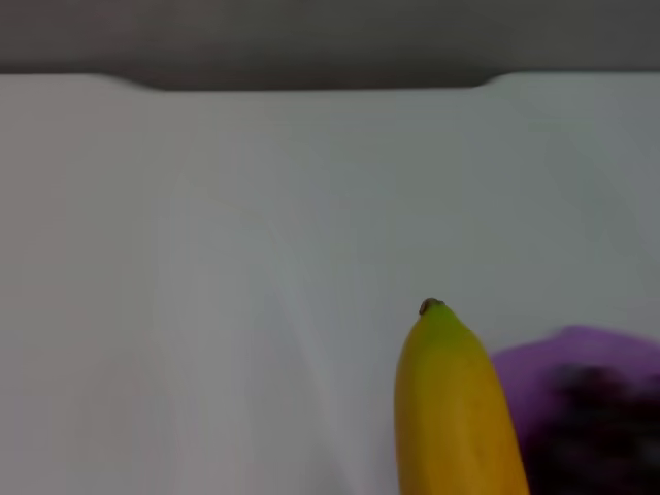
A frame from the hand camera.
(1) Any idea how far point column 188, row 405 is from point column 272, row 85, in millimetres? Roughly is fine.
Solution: 329 millimetres
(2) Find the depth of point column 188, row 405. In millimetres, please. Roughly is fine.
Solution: 363 millimetres
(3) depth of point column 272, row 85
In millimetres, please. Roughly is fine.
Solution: 583 millimetres
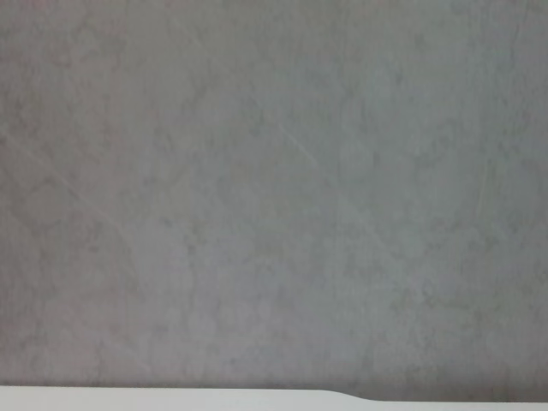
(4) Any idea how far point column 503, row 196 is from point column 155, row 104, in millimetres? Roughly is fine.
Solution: 383 millimetres
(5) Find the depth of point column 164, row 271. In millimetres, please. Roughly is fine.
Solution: 548 millimetres
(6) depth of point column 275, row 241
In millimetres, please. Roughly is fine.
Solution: 555 millimetres
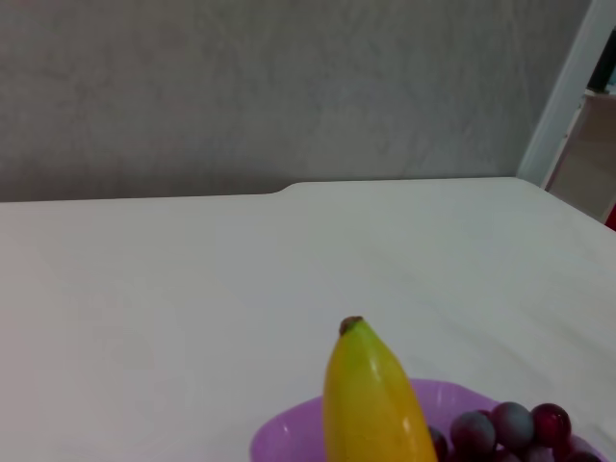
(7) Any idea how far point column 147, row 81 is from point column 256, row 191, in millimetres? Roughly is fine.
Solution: 176 millimetres
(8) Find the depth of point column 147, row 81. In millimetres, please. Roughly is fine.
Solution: 519 millimetres
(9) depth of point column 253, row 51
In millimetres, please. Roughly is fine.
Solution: 555 millimetres
